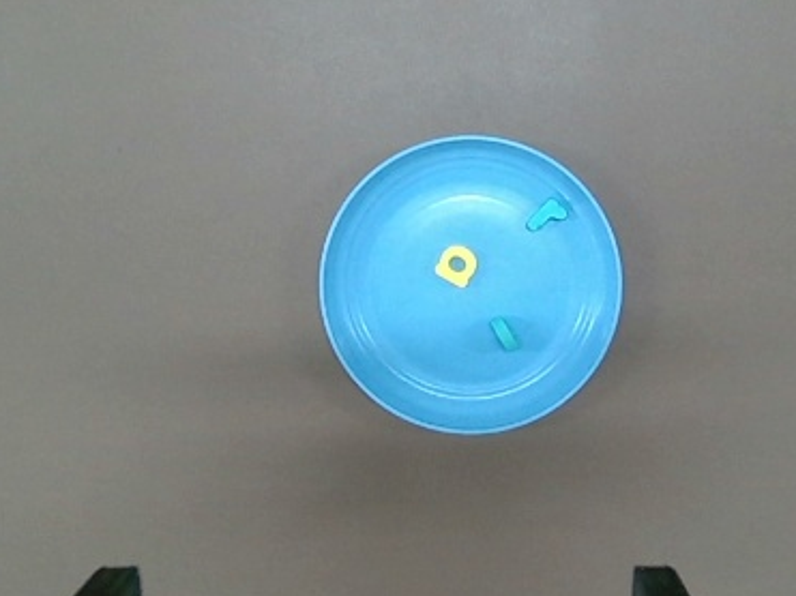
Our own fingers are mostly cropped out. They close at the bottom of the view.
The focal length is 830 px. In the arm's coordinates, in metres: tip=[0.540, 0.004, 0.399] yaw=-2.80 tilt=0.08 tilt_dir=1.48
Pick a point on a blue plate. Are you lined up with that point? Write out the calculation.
Blue plate: pixel (470, 260)
Going straight down, the gripper lands at: (447, 268)
Error right in the image ≈ 0.016 m
Error up in the image ≈ 0.005 m
Image right, in the arm's axes = (cos(yaw), sin(yaw)) = (cos(-2.80), sin(-2.80)) = (-0.942, -0.335)
Image up, in the arm's axes = (-sin(yaw), cos(yaw)) = (0.335, -0.942)
Move = error right × image right + error up × image up = 0.016 × (-0.942, -0.335) + 0.005 × (0.335, -0.942) = (-0.013, -0.010) m
Target = tip + move = (0.540, 0.004) + (-0.013, -0.010) = (0.527, -0.006) m
Length of the move = √((-0.013)² + (-0.010)²) = 0.016 m
Lined up (within 0.02 m)? 0.016 < 0.02, so yes
